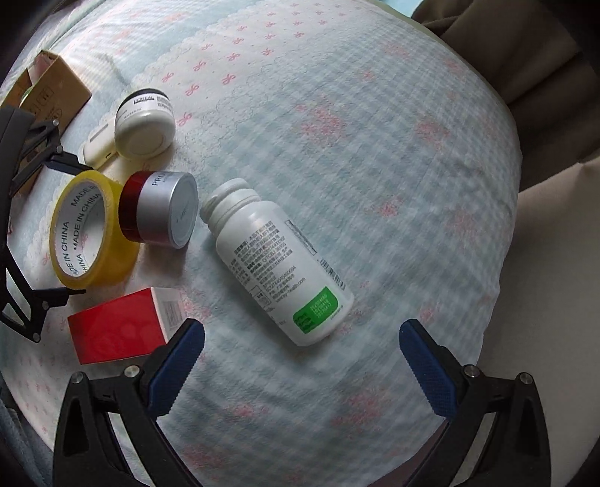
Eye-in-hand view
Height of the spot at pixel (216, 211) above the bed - 1.3 inches
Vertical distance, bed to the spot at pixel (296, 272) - 1.7 inches
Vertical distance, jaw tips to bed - 1.2 inches
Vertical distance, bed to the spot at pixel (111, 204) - 1.3 inches
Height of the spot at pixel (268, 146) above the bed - 0.0 inches
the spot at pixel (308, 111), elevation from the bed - 0.0 inches
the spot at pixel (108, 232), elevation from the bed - 1.3 inches
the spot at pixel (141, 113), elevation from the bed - 1.7 inches
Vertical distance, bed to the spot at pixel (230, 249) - 1.4 inches
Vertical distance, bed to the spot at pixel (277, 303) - 1.5 inches
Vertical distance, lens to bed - 6.3 inches
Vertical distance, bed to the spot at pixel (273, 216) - 1.5 inches
